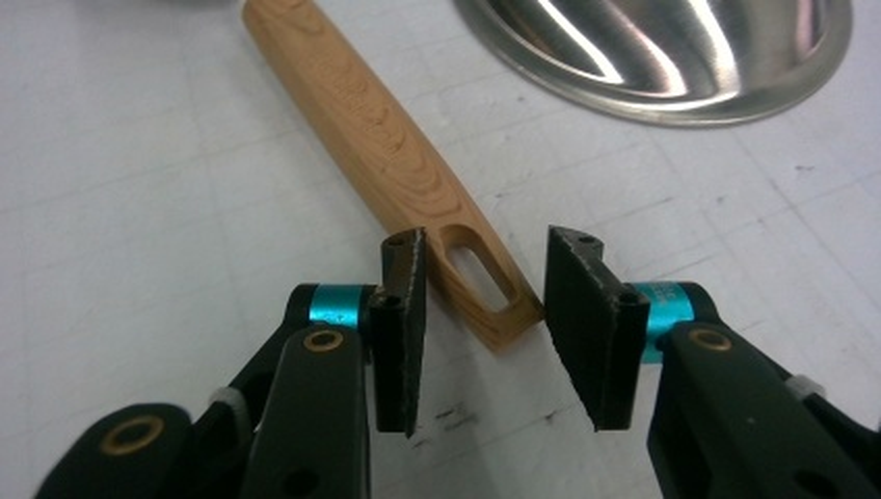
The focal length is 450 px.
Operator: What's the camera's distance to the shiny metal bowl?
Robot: I'd estimate 0.142 metres.
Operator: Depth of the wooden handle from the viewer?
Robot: 0.114 metres.
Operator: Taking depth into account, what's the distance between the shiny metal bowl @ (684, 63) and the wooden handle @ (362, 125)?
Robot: Somewhere around 0.105 metres.
